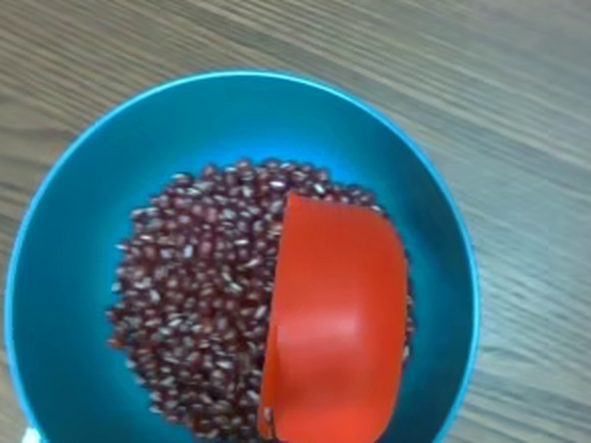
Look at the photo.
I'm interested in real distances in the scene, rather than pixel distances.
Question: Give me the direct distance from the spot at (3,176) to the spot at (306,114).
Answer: The Euclidean distance from the spot at (3,176) to the spot at (306,114) measures 0.187 meters.

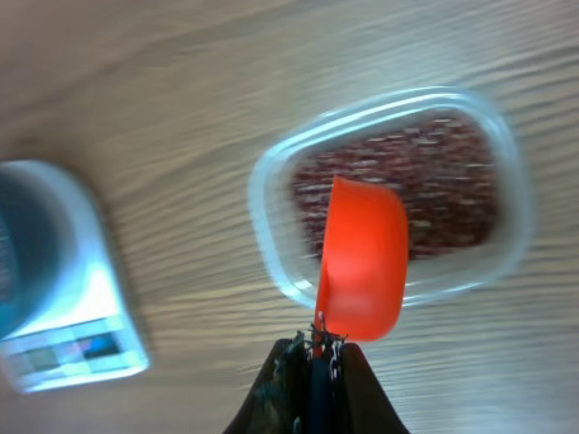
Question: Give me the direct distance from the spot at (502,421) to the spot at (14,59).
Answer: The Euclidean distance from the spot at (502,421) to the spot at (14,59) measures 0.533 meters.

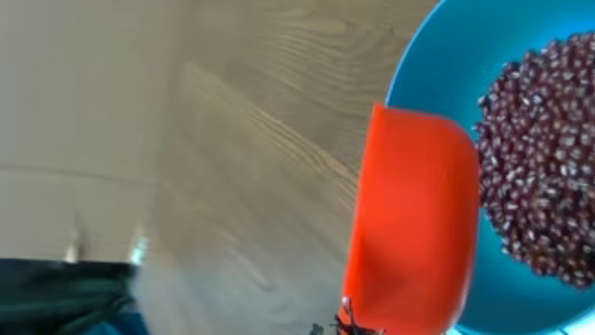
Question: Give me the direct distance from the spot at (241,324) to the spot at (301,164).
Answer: The Euclidean distance from the spot at (241,324) to the spot at (301,164) measures 0.208 meters.

